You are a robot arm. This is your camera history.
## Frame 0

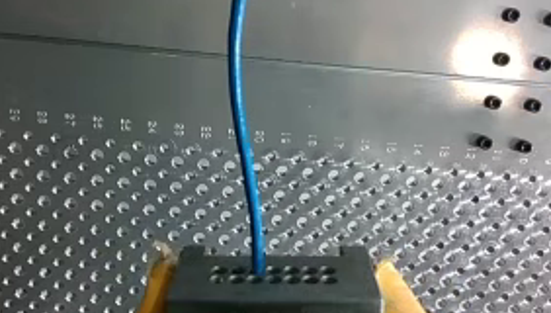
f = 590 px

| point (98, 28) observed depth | 419 mm |
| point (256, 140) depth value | 441 mm |
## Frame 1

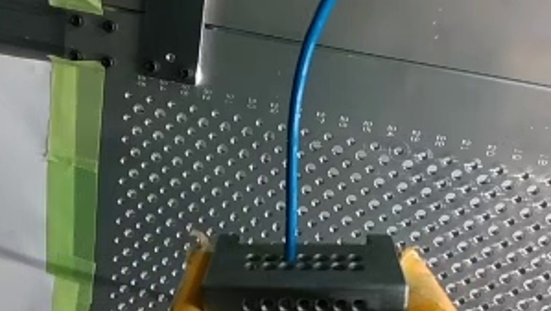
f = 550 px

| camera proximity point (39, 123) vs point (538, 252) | Point (538, 252) |
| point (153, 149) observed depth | 503 mm |
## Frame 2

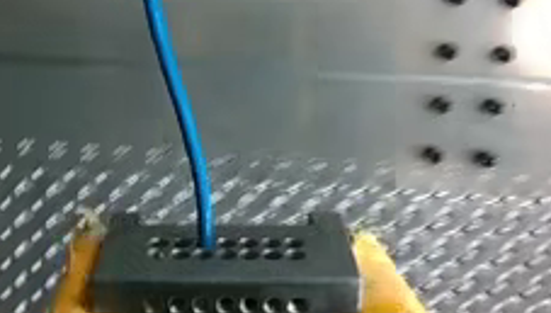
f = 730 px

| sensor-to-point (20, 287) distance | 458 mm |
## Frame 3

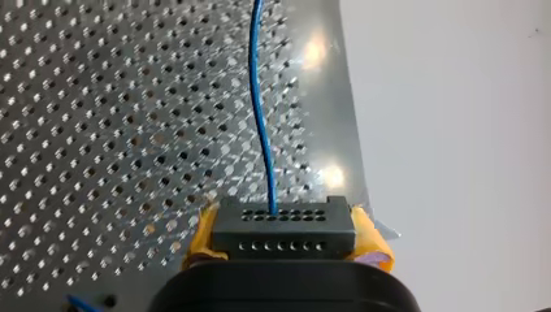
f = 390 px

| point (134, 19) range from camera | 351 mm |
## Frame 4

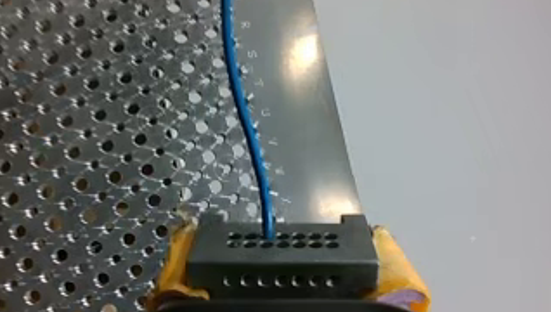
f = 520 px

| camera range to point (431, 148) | 376 mm |
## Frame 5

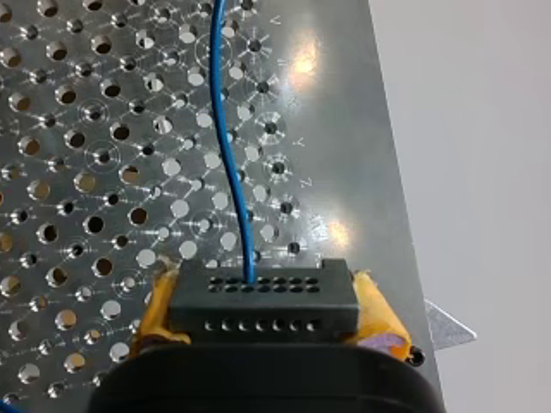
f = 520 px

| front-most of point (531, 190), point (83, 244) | Point (83, 244) |
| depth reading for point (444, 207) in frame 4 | 375 mm |
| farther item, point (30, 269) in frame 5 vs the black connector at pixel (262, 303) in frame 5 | Point (30, 269) in frame 5 |
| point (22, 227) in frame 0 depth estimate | 452 mm |
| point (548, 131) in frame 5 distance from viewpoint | 300 mm |
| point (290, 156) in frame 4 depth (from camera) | 343 mm |
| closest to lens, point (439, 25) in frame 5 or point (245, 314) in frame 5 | Point (245, 314) in frame 5 |
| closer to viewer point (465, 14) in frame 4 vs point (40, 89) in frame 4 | Point (40, 89) in frame 4 |
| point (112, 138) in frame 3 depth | 347 mm |
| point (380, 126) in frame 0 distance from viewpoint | 441 mm |
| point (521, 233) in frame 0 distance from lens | 464 mm |
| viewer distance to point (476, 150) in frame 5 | 290 mm |
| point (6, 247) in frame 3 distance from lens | 332 mm |
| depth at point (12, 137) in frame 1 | 533 mm |
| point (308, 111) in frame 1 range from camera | 465 mm |
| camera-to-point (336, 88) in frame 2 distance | 431 mm |
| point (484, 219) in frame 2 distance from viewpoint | 452 mm |
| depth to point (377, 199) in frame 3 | 406 mm |
